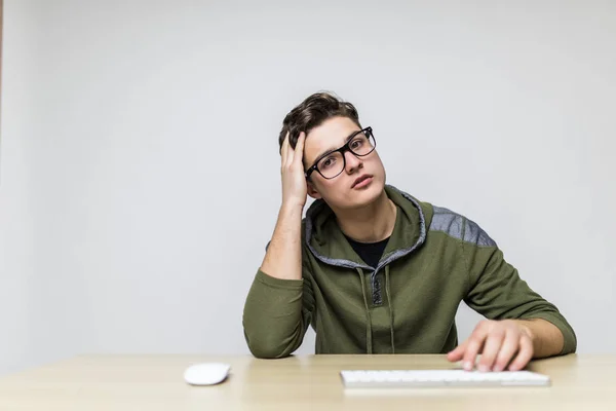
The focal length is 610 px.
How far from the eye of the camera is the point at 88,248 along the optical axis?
7.66ft

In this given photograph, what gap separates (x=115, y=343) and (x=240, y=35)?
4.19ft

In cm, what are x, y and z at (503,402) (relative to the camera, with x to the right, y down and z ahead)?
(26, 26, 80)

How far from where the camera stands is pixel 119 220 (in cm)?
233

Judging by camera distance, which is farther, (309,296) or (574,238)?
(574,238)

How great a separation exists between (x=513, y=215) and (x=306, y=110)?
37.7 inches

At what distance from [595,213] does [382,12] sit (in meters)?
1.08

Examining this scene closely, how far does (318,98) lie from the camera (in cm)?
174

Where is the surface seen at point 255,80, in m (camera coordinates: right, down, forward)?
(-0.20, -0.48, 2.31)

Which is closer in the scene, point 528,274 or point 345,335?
point 345,335

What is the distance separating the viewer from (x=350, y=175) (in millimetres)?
1571

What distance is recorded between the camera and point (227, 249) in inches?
90.2

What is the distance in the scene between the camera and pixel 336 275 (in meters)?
1.59

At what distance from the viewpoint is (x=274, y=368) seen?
1118 mm

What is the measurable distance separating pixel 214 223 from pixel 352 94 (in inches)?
28.1

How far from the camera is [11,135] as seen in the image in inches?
89.4

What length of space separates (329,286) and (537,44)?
4.34 feet

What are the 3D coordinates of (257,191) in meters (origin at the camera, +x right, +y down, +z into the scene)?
(-0.19, -0.05, 2.28)

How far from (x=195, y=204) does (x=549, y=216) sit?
131cm

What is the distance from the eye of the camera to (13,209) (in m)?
2.27
